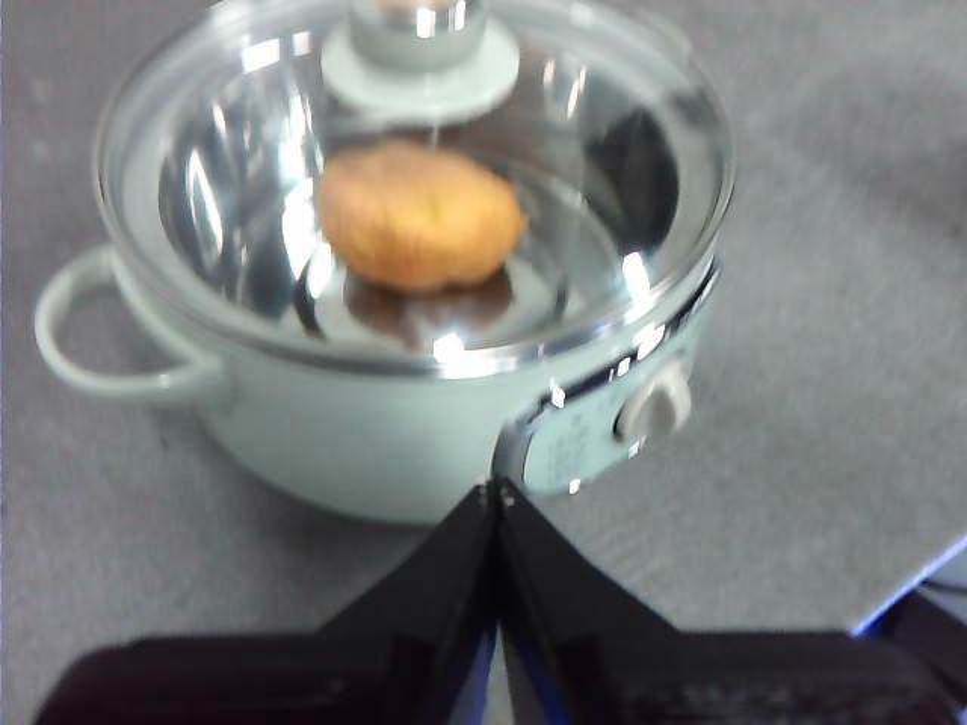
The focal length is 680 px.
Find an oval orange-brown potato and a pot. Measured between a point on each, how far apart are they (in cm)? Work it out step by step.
Oval orange-brown potato: at (420, 219), depth ~ 29.6 cm
Pot: at (367, 399), depth ~ 21.2 cm
Offset across the image ~ 7.4 cm
Depth offset = 29.6 - 21.2 = 8.4 cm
Distance = sqrt(offset across the image**2 + depth offset**2) = sqrt(7.4**2 + 8.4**2) = 11.2 cm
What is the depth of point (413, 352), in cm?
20.4
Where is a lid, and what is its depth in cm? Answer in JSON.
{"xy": [582, 101], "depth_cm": 32.1}
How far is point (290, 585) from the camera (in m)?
0.30
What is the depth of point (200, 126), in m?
0.29
